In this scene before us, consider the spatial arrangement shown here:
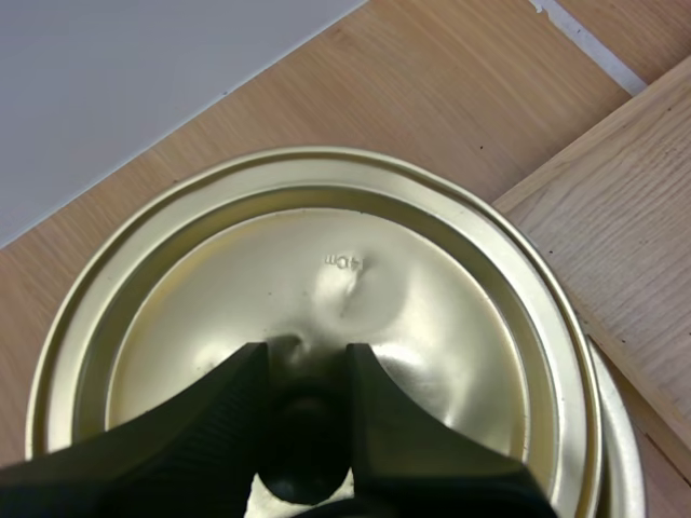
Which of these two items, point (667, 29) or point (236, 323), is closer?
point (236, 323)

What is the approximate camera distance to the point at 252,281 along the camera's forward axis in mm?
142

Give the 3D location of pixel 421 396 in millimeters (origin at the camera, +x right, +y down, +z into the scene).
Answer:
(23, 46, 135)

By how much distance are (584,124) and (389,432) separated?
0.761 feet

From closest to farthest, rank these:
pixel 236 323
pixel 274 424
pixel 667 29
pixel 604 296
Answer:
pixel 274 424 → pixel 236 323 → pixel 604 296 → pixel 667 29

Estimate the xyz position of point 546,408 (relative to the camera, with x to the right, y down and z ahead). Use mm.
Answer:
(61, 48, 129)

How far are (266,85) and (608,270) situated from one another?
21.3cm

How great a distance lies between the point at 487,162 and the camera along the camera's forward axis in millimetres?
234

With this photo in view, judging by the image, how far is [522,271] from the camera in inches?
5.30

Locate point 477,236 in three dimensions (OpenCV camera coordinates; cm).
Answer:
(4.1, -0.5, 13.8)

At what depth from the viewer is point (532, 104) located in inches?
9.48

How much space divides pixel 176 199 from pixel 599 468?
158 mm

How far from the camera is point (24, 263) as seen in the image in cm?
23.0

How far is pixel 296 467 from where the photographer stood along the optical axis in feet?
0.375

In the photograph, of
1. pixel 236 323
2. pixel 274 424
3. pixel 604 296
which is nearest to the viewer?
pixel 274 424

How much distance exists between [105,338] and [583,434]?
0.153 metres

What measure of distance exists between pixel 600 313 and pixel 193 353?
0.187 meters

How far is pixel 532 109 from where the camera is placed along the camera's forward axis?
0.787 ft

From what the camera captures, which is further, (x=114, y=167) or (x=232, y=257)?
(x=114, y=167)

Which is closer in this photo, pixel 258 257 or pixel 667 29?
pixel 258 257

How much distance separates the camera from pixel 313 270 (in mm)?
142

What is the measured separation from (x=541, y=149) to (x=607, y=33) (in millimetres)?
88

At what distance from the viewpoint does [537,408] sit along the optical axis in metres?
0.132
